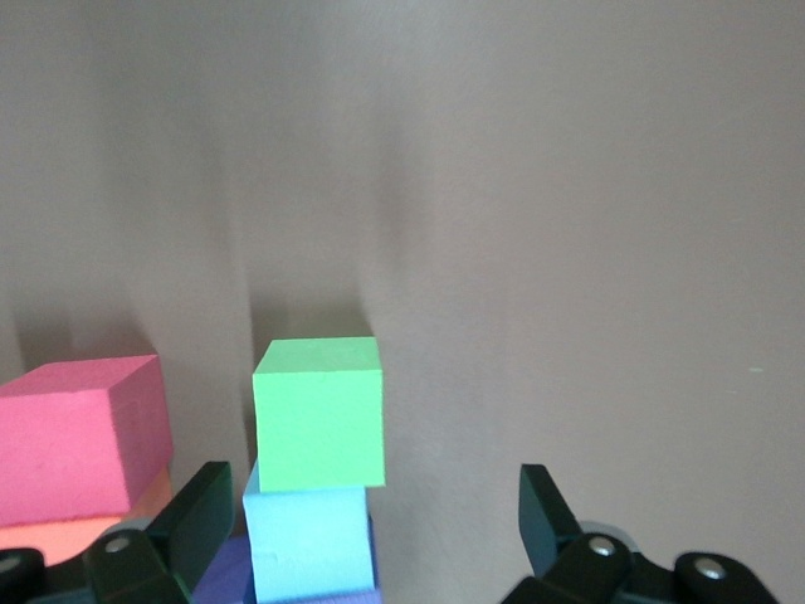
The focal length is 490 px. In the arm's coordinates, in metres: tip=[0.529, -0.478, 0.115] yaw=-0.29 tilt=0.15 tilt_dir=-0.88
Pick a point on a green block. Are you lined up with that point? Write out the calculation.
Green block: pixel (320, 410)
Going straight down, the gripper lands at: (367, 421)
Offset right in the image ~ -0.022 m
Offset up in the image ~ 0.006 m
Image right, in the arm's axes = (cos(yaw), sin(yaw)) = (cos(-0.29), sin(-0.29)) = (0.958, -0.286)
Image up, in the arm's axes = (-sin(yaw), cos(yaw)) = (0.286, 0.958)
Move = offset right * image right + offset up * image up = -0.022 * (0.958, -0.286) + 0.006 * (0.286, 0.958) = (-0.019, 0.012) m
Target = tip + move = (0.529, -0.478) + (-0.019, 0.012) = (0.510, -0.466) m
Length of the move = sqrt((-0.019)**2 + 0.012**2) = 0.022 m
Lined up (within 0.02 m)? 0.022 >= 0.02, so no
